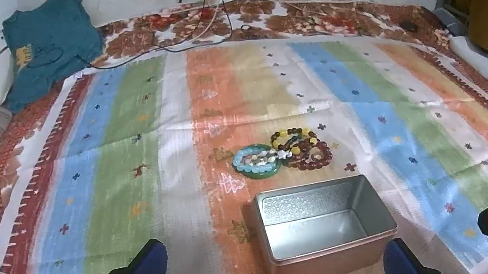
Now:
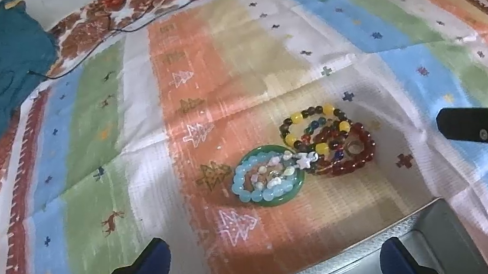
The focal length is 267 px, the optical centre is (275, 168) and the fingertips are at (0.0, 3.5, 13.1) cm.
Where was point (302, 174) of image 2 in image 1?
[279, 163]
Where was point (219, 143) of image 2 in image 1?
[229, 137]
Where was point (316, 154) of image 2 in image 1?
[291, 153]
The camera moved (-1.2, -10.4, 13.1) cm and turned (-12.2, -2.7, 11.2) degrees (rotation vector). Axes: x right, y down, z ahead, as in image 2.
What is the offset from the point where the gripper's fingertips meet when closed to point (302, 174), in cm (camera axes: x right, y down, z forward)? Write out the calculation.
Same point in image 1: (279, 163)
Lens distortion: small
With the camera's turn undone = (279, 163) rotated by (12.2, 2.7, -11.2) degrees = (285, 103)
Disparity in y = 103 - 174 = -71 px
Pixels from centre = 103 - 168 = -65 px
Depth = (focal length · move down - pixels from centre · move ahead) / disparity = (267 · (-10.4) - (-65) · 13.1) / (-71) = (-2776.8 - (-851.5)) / (-71) = -1925.3 / (-71) = 27.1 cm
Right of the camera = (x - centre x) · depth / focal length = (302 - 275) · 27.1 / 267 = 2.7 cm
Down from the camera = (y - centre y) · depth / focal length = (174 - 168) · 27.1 / 267 = 0.6 cm
Offset = (right, down, depth) - fingertips = (2.7, 0.6, 27.1) - (0.0, 3.5, 13.1) = (2.7, -2.9, 14.0) cm
Would closing now pinch that exact spot? no
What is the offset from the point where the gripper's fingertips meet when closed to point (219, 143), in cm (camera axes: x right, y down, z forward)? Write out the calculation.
Same point in image 1: (229, 137)
Lens distortion: small
With the camera's turn undone = (229, 137) rotated by (12.2, 2.7, -11.2) degrees = (229, 87)
Disparity in y = 87 - 143 = -56 px
Pixels from centre = 87 - 168 = -81 px
Depth = (focal length · move down - pixels from centre · move ahead) / disparity = (267 · (-10.4) - (-81) · 13.1) / (-56) = (-2776.8 - (-1061.1)) / (-56) = -1715.7 / (-56) = 30.6 cm
Right of the camera ≈ -6.6 cm
Down from the camera ≈ -2.9 cm
Offset = (right, down, depth) - fingertips = (-6.6, -2.9, 30.6) - (0.0, 3.5, 13.1) = (-6.6, -6.4, 17.5) cm
Would closing now pinch that exact spot? no
